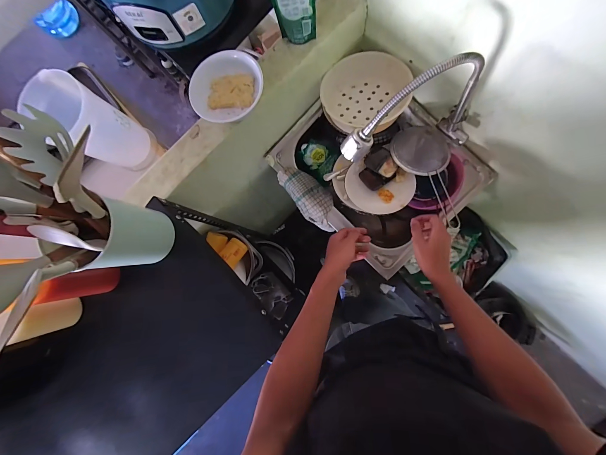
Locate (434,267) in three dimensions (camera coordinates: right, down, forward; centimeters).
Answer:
(26.5, 8.1, 52.8)

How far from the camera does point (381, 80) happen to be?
2.305ft

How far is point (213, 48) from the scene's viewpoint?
60.5 centimetres

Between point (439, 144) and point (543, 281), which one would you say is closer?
point (439, 144)

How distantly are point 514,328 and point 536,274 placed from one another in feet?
1.27

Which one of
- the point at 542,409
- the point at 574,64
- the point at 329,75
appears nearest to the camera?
the point at 542,409

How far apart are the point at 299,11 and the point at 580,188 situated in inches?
26.89

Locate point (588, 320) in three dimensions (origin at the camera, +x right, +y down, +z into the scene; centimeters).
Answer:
(103.3, 33.8, 95.0)

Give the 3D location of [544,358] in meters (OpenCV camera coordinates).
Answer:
(1.231, 0.670, 1.338)

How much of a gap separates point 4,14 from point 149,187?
0.34 metres

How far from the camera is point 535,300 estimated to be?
112.7 cm

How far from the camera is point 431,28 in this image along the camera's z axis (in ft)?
1.68

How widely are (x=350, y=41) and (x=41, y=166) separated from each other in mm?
671

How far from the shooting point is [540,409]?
1.146 feet

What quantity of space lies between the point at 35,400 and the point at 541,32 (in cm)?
109.1

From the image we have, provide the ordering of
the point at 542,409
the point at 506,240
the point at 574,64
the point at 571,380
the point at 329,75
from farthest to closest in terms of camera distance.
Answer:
1. the point at 571,380
2. the point at 506,240
3. the point at 329,75
4. the point at 574,64
5. the point at 542,409

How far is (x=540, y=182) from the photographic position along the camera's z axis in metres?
0.63

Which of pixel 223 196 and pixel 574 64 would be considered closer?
pixel 574 64

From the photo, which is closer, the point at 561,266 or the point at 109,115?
the point at 109,115

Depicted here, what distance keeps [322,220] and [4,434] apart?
31.24 inches

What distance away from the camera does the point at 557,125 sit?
476mm

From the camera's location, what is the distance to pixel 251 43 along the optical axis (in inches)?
45.19

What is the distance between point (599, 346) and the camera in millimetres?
1024
